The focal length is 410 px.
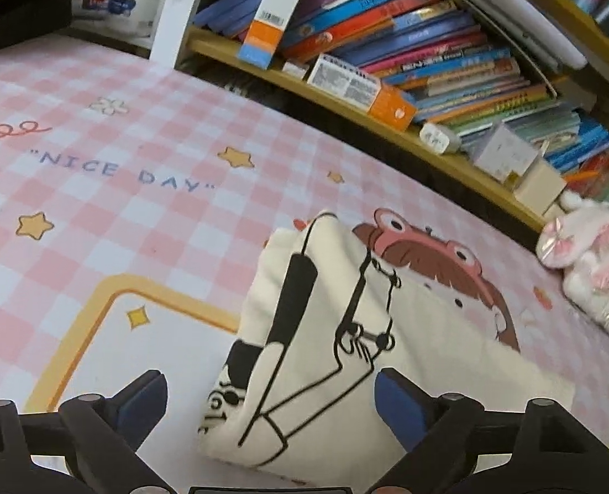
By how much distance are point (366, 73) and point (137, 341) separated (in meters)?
0.48

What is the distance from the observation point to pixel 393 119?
524 millimetres

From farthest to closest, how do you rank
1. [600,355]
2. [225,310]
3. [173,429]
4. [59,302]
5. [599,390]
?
1. [600,355]
2. [599,390]
3. [225,310]
4. [59,302]
5. [173,429]

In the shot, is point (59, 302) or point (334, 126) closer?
point (59, 302)

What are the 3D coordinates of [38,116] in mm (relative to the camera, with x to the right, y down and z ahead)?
(-239, -124, 306)

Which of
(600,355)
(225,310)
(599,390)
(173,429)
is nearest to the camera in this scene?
(173,429)

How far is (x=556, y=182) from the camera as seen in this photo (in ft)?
1.76

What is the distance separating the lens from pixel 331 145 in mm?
493

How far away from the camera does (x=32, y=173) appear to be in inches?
10.05

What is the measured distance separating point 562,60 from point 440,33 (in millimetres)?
171

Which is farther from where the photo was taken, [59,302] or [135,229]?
[135,229]

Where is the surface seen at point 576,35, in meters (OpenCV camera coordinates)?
(0.387, -0.305, 0.432)

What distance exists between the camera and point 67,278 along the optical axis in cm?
20.9

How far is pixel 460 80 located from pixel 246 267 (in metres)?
0.45

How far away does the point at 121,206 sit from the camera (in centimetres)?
27.1

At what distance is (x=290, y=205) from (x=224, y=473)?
0.24 meters

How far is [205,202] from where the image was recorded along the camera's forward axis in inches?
12.29

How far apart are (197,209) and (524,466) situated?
0.28 meters

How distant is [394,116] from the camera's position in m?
0.52

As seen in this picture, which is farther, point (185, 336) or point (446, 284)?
point (446, 284)

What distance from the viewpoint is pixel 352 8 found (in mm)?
492

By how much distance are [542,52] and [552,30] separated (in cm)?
5.8

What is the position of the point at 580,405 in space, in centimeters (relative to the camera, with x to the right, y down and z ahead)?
(29.5, 15.9, 33.9)
